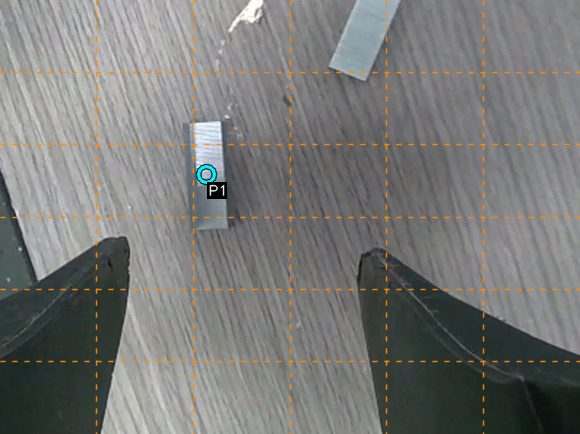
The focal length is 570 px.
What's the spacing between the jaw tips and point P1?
around 1.9 in
